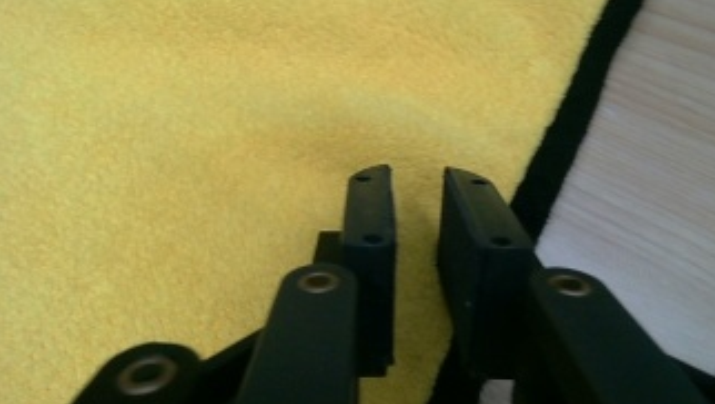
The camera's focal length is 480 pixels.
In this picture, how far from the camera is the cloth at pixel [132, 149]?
Its depth is about 0.128 m.

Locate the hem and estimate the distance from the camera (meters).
[582, 94], 0.131 m

